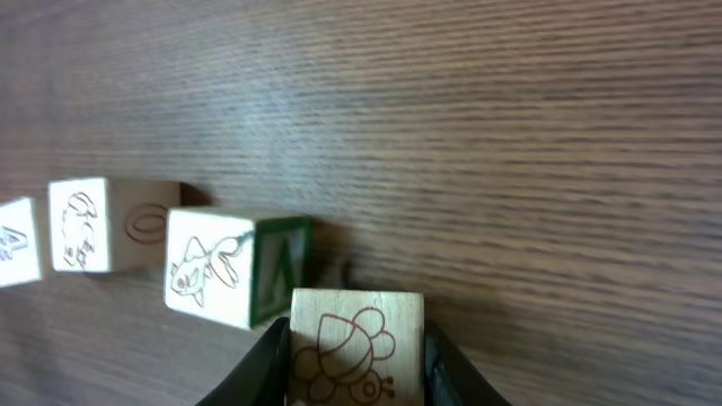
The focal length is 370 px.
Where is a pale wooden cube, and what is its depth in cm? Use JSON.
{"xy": [357, 328], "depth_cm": 8.2}
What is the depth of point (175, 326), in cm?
14.4
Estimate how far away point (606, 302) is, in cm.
9.0
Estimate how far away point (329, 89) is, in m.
0.12
